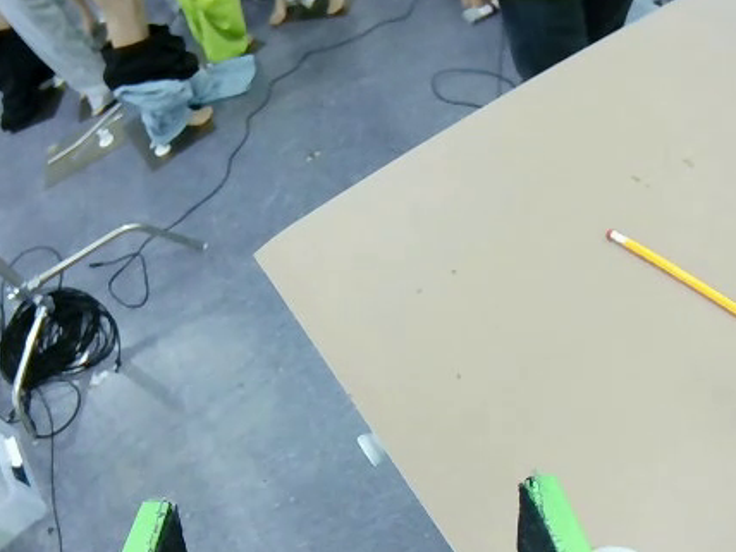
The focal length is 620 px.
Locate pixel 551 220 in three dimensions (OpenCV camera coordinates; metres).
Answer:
(0.158, -0.049, 0.523)

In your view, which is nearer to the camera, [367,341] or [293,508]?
[367,341]

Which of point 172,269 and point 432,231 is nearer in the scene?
point 432,231

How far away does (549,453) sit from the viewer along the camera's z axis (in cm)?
41.4

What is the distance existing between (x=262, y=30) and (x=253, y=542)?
2061 mm

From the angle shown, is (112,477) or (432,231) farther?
(112,477)

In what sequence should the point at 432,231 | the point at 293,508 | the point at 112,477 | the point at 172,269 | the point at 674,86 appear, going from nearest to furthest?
the point at 432,231
the point at 674,86
the point at 293,508
the point at 112,477
the point at 172,269

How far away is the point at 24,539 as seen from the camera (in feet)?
4.76

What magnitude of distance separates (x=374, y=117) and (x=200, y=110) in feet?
2.21

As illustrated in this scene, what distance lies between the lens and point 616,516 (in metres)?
0.38

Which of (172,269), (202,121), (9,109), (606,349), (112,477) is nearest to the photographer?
(606,349)

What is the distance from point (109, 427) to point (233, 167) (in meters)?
0.94

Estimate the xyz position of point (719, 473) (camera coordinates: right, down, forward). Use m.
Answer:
(0.248, 0.131, 0.373)

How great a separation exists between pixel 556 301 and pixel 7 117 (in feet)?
9.71

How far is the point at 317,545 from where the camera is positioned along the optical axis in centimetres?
128.6

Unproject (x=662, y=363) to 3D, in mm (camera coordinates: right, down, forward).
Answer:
(221, 61, 429)

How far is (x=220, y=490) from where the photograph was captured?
4.634ft

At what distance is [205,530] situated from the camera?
1.36 m

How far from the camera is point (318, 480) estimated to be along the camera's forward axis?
1.37m

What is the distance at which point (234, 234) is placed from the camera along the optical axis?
187.1 cm

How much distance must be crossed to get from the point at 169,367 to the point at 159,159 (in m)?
0.90

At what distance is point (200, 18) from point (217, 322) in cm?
123.3

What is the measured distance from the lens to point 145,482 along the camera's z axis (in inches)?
57.83
